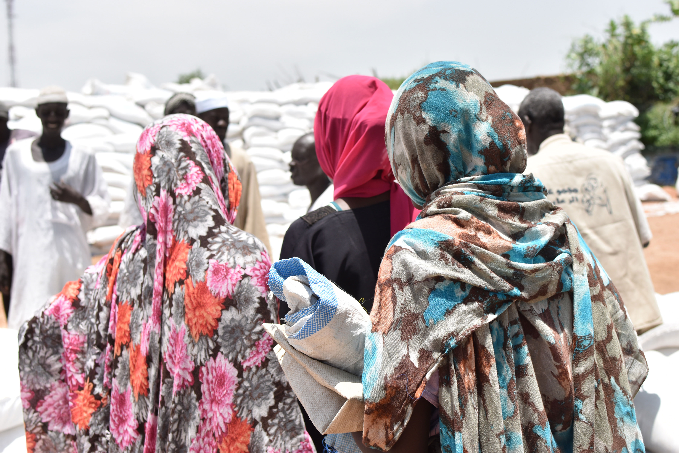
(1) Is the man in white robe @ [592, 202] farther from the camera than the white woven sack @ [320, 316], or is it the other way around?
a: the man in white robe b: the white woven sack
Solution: a
